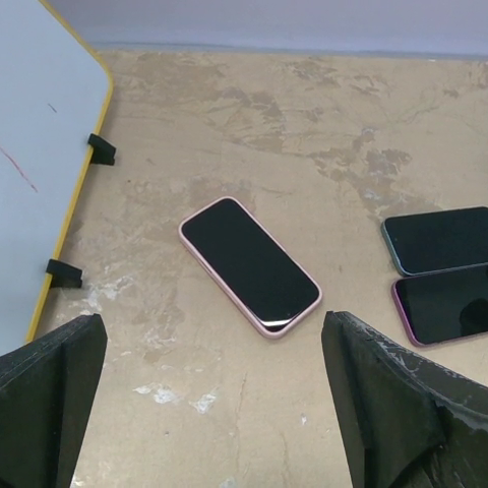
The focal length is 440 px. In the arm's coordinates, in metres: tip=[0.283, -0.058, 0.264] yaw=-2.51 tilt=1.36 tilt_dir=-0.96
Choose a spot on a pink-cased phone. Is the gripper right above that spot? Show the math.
Pink-cased phone: pixel (265, 332)
Going straight down, the gripper lands at: (193, 428)
Gap right in the picture ≈ 0.062 m
Gap up in the picture ≈ 0.081 m
Picture right, in the arm's axes = (cos(yaw), sin(yaw)) = (cos(-2.51), sin(-2.51)) = (-0.807, -0.590)
Picture up, in the arm's axes = (-sin(yaw), cos(yaw)) = (0.590, -0.807)
Move = gap right × picture right + gap up × picture up = 0.062 × (-0.807, -0.590) + 0.081 × (0.590, -0.807) = (-0.002, -0.102) m
Target = tip + move = (0.283, -0.058) + (-0.002, -0.102) = (0.281, -0.160) m
Length of the move = √((-0.002)² + (-0.102)²) = 0.102 m
Lined up (within 0.02 m)? 0.102 ≥ 0.02, so no
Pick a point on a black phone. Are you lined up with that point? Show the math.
Black phone: pixel (451, 239)
Going straight down, the gripper lands at: (193, 428)
Gap right in the picture ≈ 0.272 m
Gap up in the picture ≈ 0.196 m
Picture right, in the arm's axes = (cos(yaw), sin(yaw)) = (cos(-2.51), sin(-2.51)) = (-0.807, -0.590)
Picture up, in the arm's axes = (-sin(yaw), cos(yaw)) = (0.590, -0.807)
Move = gap right × picture right + gap up × picture up = 0.272 × (-0.807, -0.590) + 0.196 × (0.590, -0.807) = (-0.104, -0.319) m
Target = tip + move = (0.283, -0.058) + (-0.104, -0.319) = (0.179, -0.377) m
Length of the move = √((-0.104)² + (-0.319)²) = 0.336 m
Lined up (within 0.02 m)? 0.336 ≥ 0.02, so no
